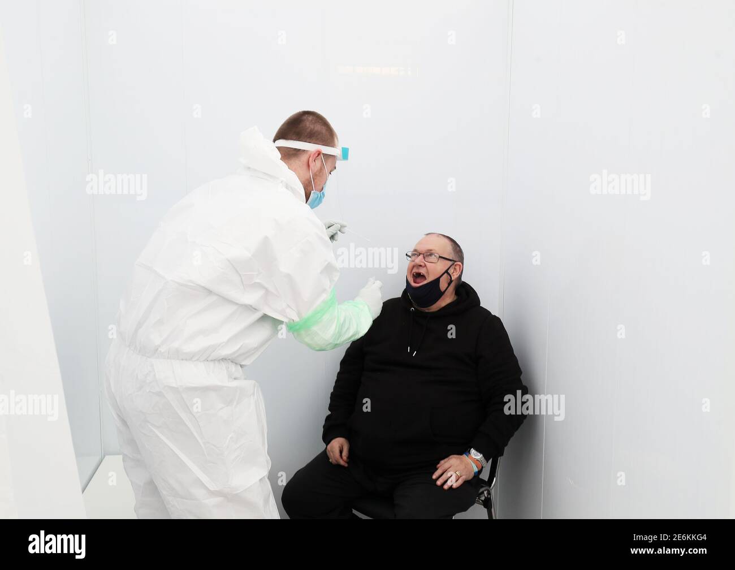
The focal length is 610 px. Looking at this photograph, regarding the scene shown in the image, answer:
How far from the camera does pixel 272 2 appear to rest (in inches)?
99.9

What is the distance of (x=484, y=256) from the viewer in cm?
272

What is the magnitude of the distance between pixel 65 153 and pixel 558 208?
1802 millimetres

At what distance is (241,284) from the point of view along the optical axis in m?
1.72

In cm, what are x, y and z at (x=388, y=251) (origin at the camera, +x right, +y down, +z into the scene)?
(9, -15, 269)

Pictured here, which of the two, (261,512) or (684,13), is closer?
(684,13)

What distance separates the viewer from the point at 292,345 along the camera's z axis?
8.93 ft

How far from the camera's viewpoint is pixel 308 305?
1.79 metres

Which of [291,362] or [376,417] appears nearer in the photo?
[376,417]

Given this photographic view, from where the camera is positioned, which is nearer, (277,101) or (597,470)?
(597,470)

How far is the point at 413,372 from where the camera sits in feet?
7.70

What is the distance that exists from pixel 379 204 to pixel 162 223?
1.06 metres

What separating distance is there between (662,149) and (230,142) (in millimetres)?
1749

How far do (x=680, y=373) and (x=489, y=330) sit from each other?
104cm

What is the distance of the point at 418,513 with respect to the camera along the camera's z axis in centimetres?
205

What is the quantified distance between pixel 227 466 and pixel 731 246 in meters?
1.37

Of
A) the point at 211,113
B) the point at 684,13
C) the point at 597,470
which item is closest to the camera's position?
the point at 684,13

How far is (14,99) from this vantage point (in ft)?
5.96

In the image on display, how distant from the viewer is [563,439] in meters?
2.04

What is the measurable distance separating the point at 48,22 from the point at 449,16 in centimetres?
154

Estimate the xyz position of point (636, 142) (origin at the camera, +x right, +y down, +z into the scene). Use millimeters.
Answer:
(668, -353, 1519)

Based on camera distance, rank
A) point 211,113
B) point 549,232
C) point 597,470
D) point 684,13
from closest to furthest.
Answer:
point 684,13 < point 597,470 < point 549,232 < point 211,113

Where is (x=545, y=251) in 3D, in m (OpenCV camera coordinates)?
(0.64, -0.12, 2.21)
